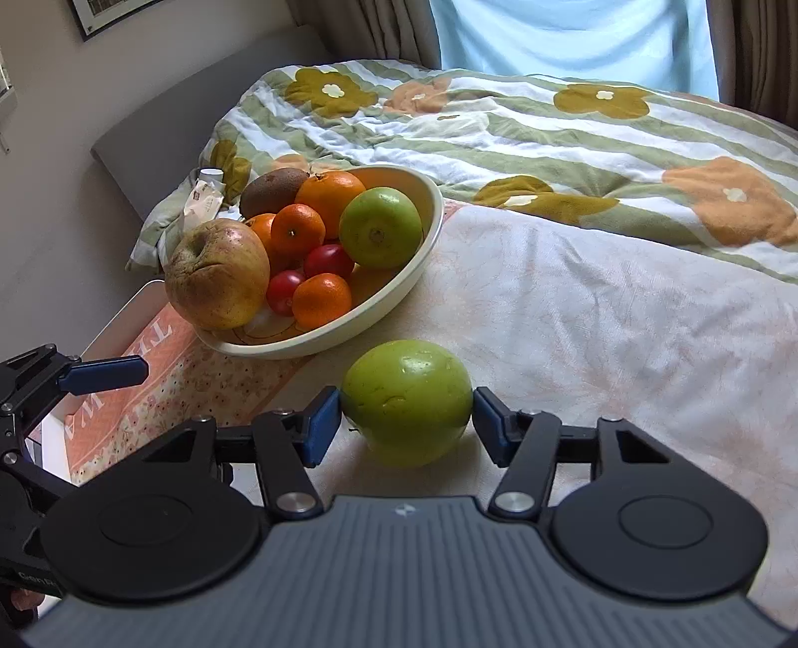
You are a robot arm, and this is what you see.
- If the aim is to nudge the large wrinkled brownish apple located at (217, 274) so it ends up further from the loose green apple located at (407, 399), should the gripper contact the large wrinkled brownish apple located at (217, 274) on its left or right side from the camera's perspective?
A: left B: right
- B: right
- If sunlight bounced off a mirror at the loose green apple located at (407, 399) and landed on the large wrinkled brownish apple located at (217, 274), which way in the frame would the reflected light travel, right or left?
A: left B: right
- A: left
